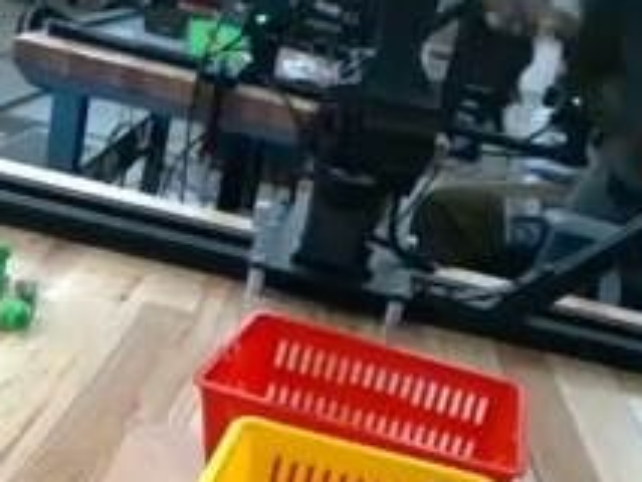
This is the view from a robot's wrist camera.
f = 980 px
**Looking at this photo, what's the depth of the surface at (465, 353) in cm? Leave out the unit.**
72.1

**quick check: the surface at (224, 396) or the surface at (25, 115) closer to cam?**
surface at (224, 396)

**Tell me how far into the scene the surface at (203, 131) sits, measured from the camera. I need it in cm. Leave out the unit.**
181.4

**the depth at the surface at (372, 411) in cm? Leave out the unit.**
52.6

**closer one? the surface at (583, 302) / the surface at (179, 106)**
surface at (583, 302)

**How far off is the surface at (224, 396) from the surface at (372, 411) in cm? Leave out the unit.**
11.5

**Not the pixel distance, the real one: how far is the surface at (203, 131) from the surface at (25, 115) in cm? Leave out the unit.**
323.4

